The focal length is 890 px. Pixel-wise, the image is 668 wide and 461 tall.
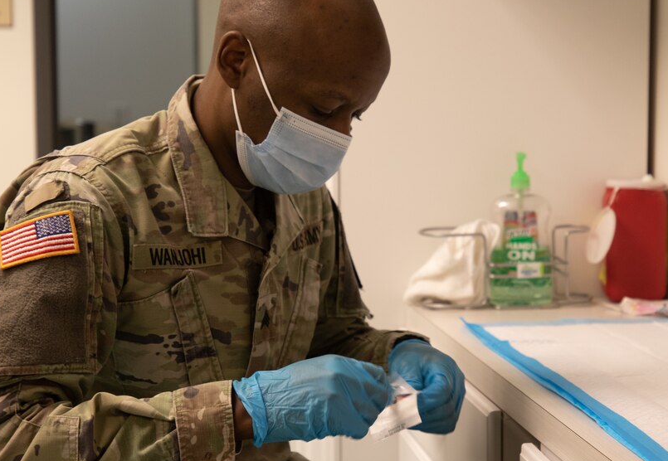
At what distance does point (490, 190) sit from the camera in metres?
1.81

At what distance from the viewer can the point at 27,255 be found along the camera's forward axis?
1010 millimetres

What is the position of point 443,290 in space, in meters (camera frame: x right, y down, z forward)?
(0.21, 0.12, 1.72)

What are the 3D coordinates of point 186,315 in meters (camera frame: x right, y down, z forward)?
(-0.19, 0.11, 1.16)

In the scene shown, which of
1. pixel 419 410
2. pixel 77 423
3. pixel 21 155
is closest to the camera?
pixel 77 423

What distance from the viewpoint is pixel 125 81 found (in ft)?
16.6

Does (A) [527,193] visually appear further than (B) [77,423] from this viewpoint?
Yes

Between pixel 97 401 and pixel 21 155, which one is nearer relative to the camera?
pixel 97 401

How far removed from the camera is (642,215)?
1727 millimetres

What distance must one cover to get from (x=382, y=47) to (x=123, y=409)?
553 mm

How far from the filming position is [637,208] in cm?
173

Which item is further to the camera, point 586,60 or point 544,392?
point 586,60

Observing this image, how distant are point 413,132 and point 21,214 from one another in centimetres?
91

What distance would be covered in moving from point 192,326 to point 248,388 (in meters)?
0.17

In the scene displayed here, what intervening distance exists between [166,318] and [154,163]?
0.68 ft

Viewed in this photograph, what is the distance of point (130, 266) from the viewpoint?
1.12 m

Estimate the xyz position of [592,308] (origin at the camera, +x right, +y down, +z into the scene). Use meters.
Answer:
(0.51, 0.15, 1.74)

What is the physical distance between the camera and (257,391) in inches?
40.3

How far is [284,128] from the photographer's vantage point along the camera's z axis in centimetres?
115

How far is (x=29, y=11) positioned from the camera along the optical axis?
3192mm

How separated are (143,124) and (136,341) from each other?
298 millimetres

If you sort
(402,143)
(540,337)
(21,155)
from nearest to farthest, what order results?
(540,337), (402,143), (21,155)

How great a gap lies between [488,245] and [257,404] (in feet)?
2.74
